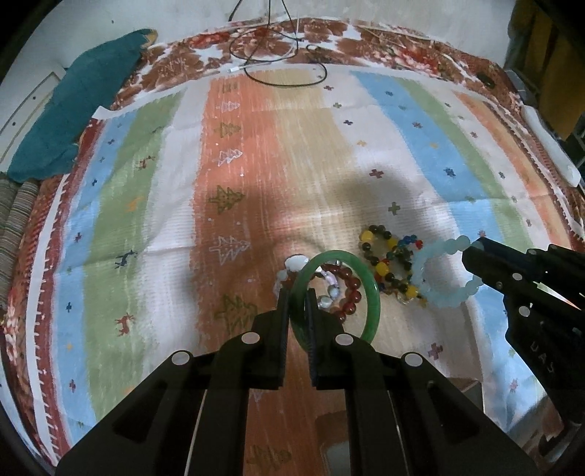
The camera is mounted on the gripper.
<question>How far apart, point to point, are the point at x=399, y=303 and the point at x=195, y=204?
1. 25.2 cm
2. 69.6 cm
3. 41.9 cm
4. 115.6 cm</question>
<answer>1</answer>
<question>Which one's further back, the point at x=206, y=90 or the point at x=195, y=204?
1. the point at x=206, y=90
2. the point at x=195, y=204</question>
<answer>1</answer>
<question>Give me the difference in range between the point at x=250, y=181 and the point at x=399, y=303, the first being farther.
1. 5.5 cm
2. 10.7 cm</question>
<answer>1</answer>
